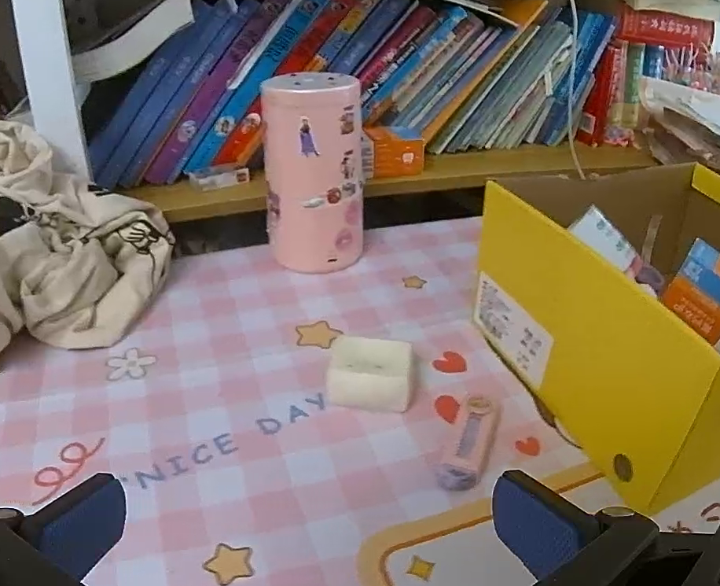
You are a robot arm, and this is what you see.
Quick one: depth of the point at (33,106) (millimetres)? 430 millimetres
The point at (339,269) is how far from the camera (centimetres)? 52.6 centimetres
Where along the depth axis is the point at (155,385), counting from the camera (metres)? 0.390 metres
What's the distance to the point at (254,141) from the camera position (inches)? 23.8 inches
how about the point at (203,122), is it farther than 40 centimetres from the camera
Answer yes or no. yes
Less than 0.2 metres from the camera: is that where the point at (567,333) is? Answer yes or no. no
